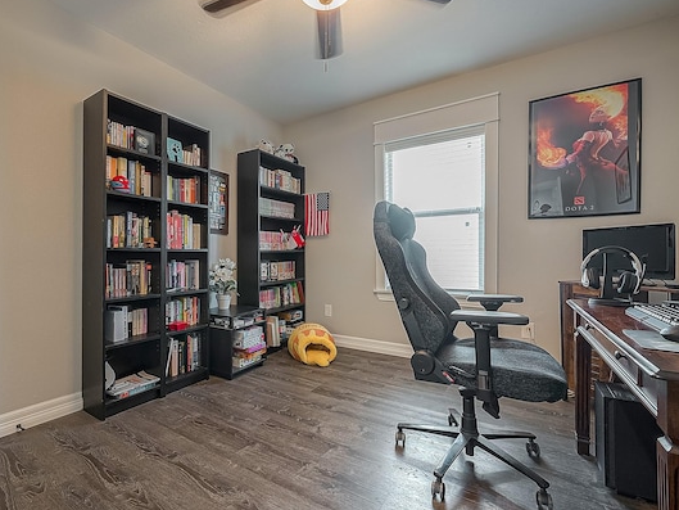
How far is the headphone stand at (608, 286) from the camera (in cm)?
155.8
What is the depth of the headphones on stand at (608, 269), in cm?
149.7
